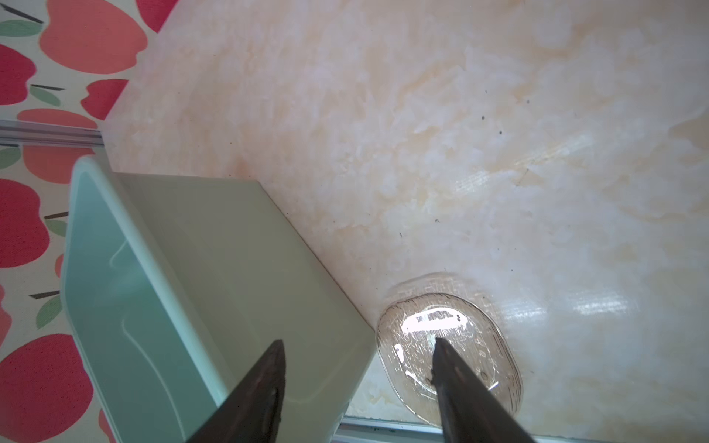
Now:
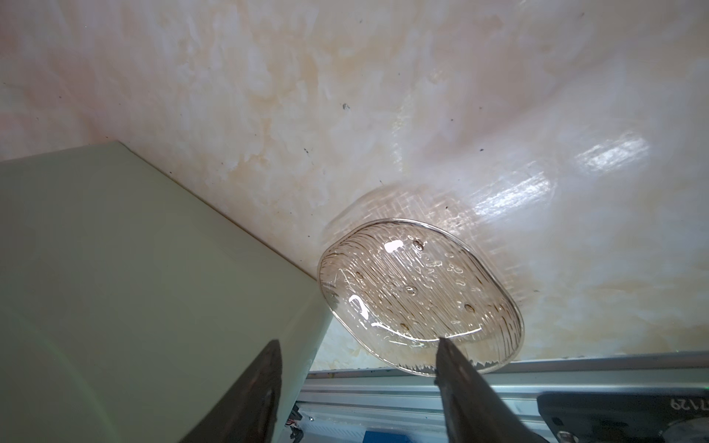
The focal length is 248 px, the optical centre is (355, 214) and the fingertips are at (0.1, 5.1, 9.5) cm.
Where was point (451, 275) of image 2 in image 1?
[476, 346]
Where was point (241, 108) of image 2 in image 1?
[367, 198]
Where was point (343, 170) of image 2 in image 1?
[421, 254]
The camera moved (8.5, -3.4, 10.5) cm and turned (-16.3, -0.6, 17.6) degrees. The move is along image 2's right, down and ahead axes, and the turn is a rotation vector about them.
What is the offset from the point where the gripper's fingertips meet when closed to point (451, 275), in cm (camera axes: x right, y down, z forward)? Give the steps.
Same point in image 1: (476, 346)
Lens distortion: small, but non-square pixels can throw off triangulation
Depth ≈ 18.3 cm
Right of the camera ≈ 7.1 cm
Down from the camera ≈ 4.2 cm
From the fingertips = (right, down, depth) − fingertips = (7.1, 4.2, 18.3) − (0.1, 5.1, 9.5) = (7.0, -0.9, 8.8) cm
Between the fingers? no
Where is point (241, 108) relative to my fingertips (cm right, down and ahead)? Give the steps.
Same point in image 1: (367, 198)
Lens distortion: small
With the camera's turn undone = (367, 198) rotated by (16.3, 0.6, -17.6) degrees = (353, 121)
Disparity in x = 353 − 241 = 112 px
Pixels from centre = 353 − 355 = -2 px
Depth = (focal length × move right − pixels from centre × move ahead) / disparity = (248 × 8.5 − (-2) × 10.5) / 112 = (2108 − (-21)) / 112 = 2129 / 112 = 19.0 cm
Right of the camera ≈ -8.8 cm
Down from the camera ≈ -7.5 cm
From the fingertips = (right, down, depth) − fingertips = (-8.8, -7.5, 19.0) − (0.1, 5.1, 9.5) = (-8.9, -12.6, 9.5) cm
Between the fingers? no
